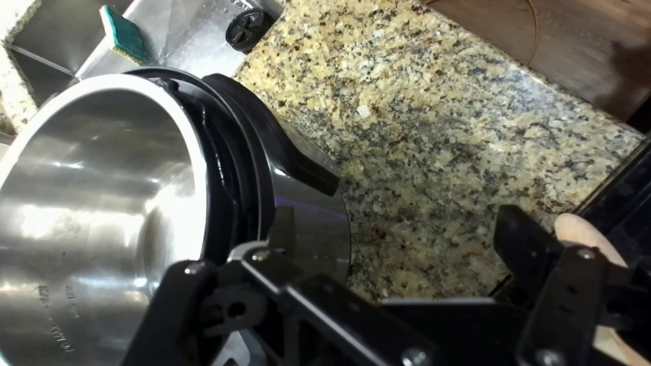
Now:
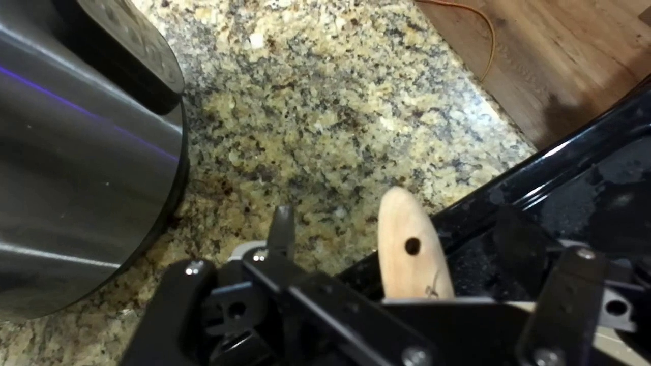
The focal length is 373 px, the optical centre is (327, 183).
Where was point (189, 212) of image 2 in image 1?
[357, 259]
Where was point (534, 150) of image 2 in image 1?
[639, 135]
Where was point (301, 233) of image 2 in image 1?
[454, 254]
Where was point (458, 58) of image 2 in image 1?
[540, 76]
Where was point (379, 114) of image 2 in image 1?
[487, 141]
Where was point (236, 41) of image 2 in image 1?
[347, 117]
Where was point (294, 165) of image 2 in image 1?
[429, 202]
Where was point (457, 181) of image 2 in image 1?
[576, 178]
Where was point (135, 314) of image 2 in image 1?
hidden
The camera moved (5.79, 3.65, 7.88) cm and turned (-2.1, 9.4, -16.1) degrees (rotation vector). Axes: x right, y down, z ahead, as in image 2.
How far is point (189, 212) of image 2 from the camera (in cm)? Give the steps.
Match in image 1: (357, 259)
Lens distortion: small
With the camera's turn undone = (357, 259) rotated by (2.1, -9.4, 16.1) degrees = (276, 242)
Disparity in x = 276 - 189 = 87 px
Pixels from centre = 276 - 327 = -51 px
Depth = (focal length * move right - pixels from centre * move ahead) / disparity = (373 * 5.79 - (-51) * 7.88) / 87 = (2159.67 - (-401.88)) / 87 = 2561.55 / 87 = 29.4 cm
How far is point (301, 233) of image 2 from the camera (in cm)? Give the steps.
Match in image 1: (454, 254)
Lens distortion: small
With the camera's turn undone = (454, 254) rotated by (2.1, -9.4, 16.1) degrees = (367, 260)
Disparity in x = 367 - 301 = 66 px
Pixels from centre = 367 - 327 = 40 px
Depth = (focal length * move right - pixels from centre * move ahead) / disparity = (373 * 5.79 - 40 * 7.88) / 66 = (2159.67 - 315.2) / 66 = 1844.47 / 66 = 27.9 cm
